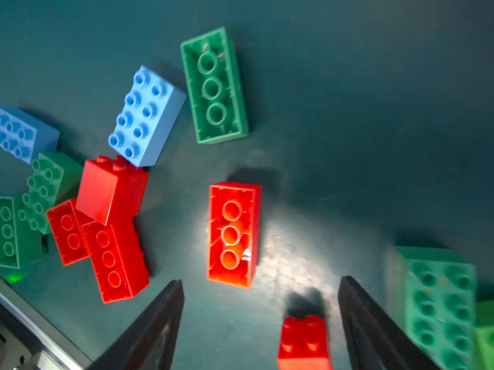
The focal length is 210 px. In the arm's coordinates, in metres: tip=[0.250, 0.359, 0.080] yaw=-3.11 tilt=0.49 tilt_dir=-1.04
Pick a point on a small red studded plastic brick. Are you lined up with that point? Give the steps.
Small red studded plastic brick: at (112, 181)
Going straight down, the gripper lands at: (272, 239)
Error right in the picture ≈ -0.113 m
Error up in the picture ≈ 0.043 m
Picture right, in the arm's axes = (cos(yaw), sin(yaw)) = (cos(-3.11), sin(-3.11)) = (-1.000, -0.032)
Picture up, in the arm's axes = (-sin(yaw), cos(yaw)) = (0.032, -1.000)
Move = error right * picture right + error up * picture up = -0.113 * (-1.000, -0.032) + 0.043 * (0.032, -1.000) = (0.114, -0.039) m
New position = tip + move = (0.250, 0.359) + (0.114, -0.039) = (0.364, 0.320) m
Distance to move = sqrt(0.114^2 + (-0.039)^2) = 0.120 m
Lined up (within 0.02 m)? 0.120 >= 0.02, so no
